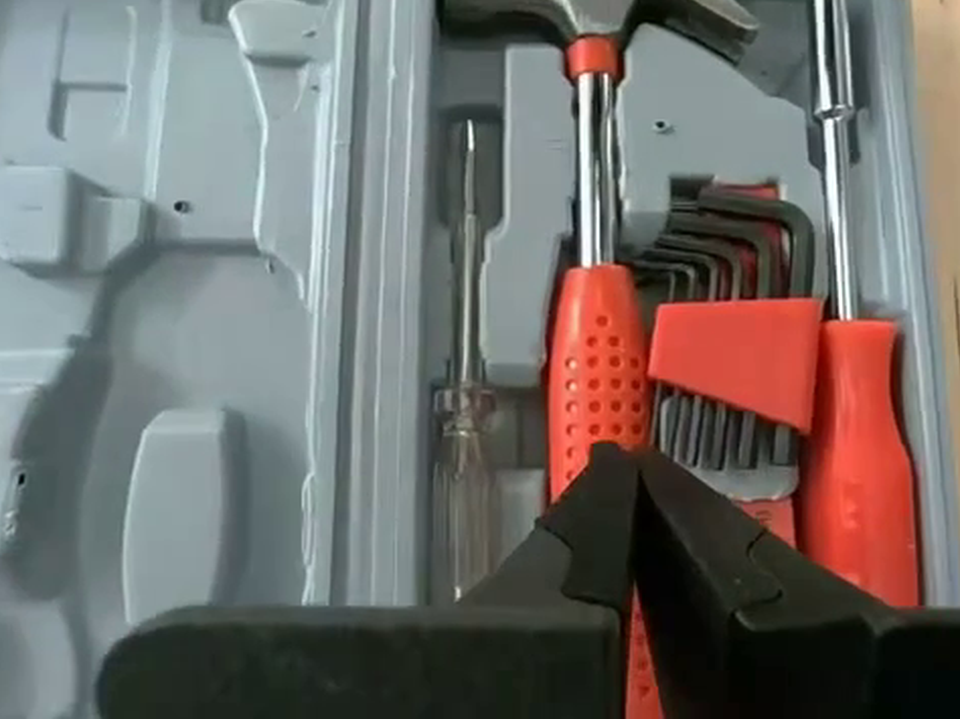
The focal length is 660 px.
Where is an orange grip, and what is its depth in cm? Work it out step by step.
Position in the image: (855, 503)
Edges: (807, 468), (910, 461)
Size in the image = sqrt((910 - 807)**2 + (468 - 461)**2) = 103 px
Actual size ~ 2.0 cm
Depth = focal length * actual size / size in the image = 660 * 2.0 / 103 = 12.8 cm
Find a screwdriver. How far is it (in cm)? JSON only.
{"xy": [464, 402], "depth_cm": 13.9}
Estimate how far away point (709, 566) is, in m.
0.066
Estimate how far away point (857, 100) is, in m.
0.154
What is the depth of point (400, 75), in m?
0.145
